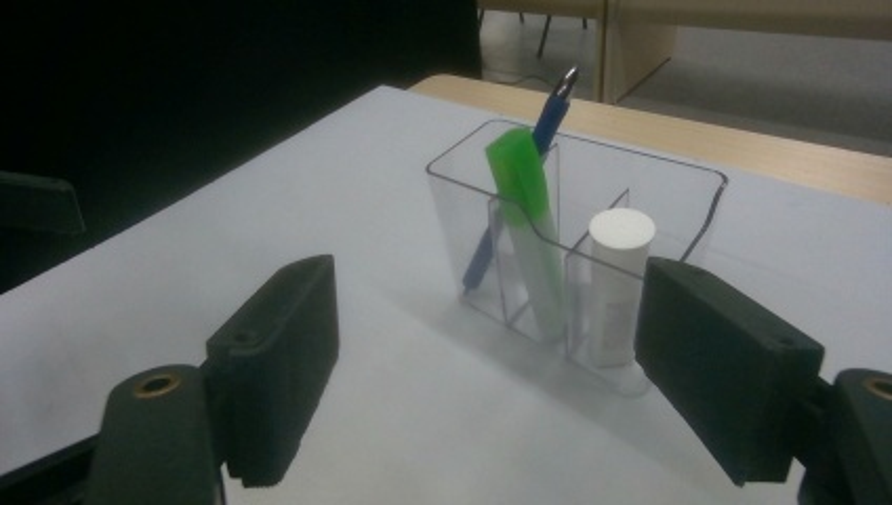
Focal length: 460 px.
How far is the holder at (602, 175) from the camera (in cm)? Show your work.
Physical span ≈ 11.2 cm
Edge pixels: (515, 328), (593, 142)
Span in pixels = √((593 - 515)² + (328 - 142)²) = 202 px
Distance from the camera = focal length · physical span / span in pixels = 460 · 11.2 / 202 = 25.5 cm
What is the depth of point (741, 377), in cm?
6.4
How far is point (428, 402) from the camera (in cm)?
25.1
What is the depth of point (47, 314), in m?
0.36
